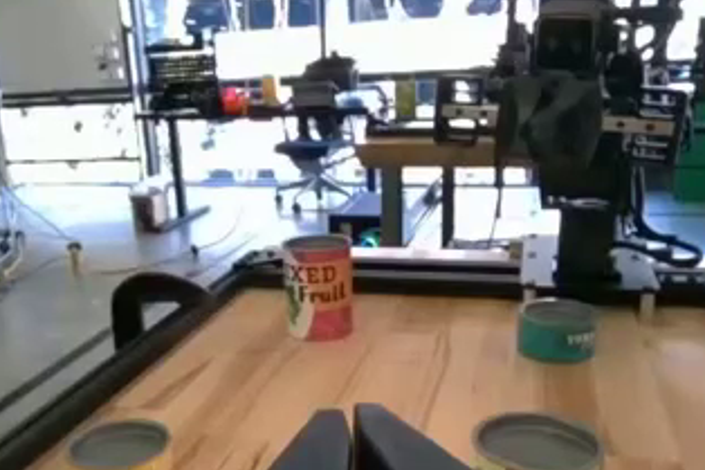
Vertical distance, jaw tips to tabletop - 0.205 m.
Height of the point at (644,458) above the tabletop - 0.000 m.
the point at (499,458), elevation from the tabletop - 0.056 m.
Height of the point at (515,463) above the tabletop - 0.055 m.
